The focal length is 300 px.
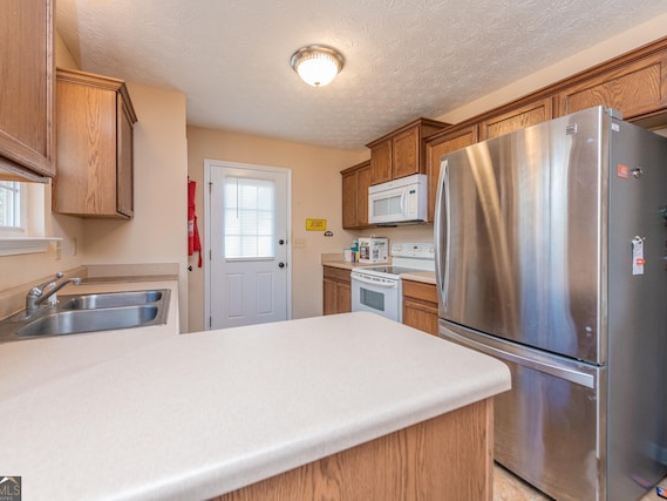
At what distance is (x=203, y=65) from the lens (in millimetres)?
2043

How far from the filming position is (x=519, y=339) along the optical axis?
151cm

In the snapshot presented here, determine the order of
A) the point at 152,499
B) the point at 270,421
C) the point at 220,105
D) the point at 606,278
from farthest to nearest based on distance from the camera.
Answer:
the point at 220,105 > the point at 606,278 > the point at 270,421 > the point at 152,499

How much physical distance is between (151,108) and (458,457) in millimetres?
2843

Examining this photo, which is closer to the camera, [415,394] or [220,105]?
[415,394]

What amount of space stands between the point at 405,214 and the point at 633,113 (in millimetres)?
1553

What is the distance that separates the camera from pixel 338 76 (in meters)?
2.21

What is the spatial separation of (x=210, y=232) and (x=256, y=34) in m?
2.03

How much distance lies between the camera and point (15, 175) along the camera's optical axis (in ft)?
2.46

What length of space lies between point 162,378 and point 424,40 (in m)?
2.15

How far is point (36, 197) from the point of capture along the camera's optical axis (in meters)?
1.53

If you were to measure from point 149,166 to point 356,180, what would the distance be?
223 cm

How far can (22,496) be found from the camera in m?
0.31

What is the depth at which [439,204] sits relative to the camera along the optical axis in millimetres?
1968

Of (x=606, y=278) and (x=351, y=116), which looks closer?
(x=606, y=278)

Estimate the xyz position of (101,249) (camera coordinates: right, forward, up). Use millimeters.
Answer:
(-1762, 2230, 9)

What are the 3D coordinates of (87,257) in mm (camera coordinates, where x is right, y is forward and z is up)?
(-1848, 2201, -52)

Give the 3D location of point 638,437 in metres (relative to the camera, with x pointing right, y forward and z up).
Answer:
(1.36, 1.41, -0.83)

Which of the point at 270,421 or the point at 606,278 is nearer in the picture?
the point at 270,421

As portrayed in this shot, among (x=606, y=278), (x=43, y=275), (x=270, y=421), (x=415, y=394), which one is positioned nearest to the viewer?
(x=270, y=421)

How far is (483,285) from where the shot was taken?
167 centimetres

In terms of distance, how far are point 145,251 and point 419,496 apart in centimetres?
245

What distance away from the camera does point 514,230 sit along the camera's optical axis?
1.53m
